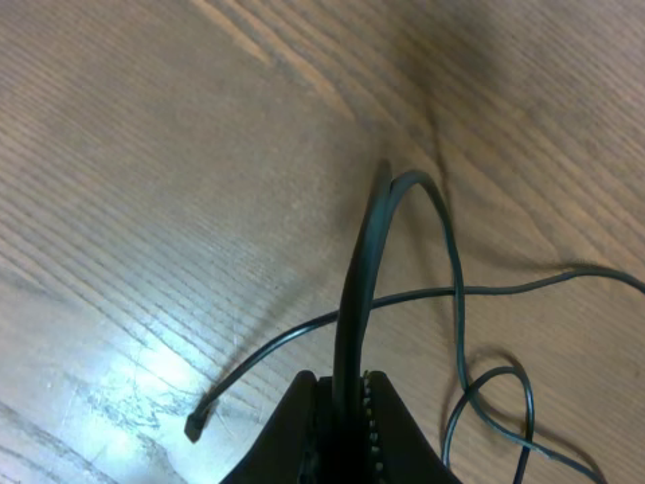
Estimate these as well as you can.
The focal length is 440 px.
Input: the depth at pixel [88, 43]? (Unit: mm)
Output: 261
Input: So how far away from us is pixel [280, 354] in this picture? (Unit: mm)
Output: 268
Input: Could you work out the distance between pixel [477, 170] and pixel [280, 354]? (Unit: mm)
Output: 172
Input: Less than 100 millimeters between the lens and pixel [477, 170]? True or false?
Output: false
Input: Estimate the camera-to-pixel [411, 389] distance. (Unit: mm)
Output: 275
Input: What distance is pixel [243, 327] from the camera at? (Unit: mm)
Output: 267
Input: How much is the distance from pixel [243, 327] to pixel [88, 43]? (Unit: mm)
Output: 191
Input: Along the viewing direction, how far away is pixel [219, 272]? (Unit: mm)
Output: 266
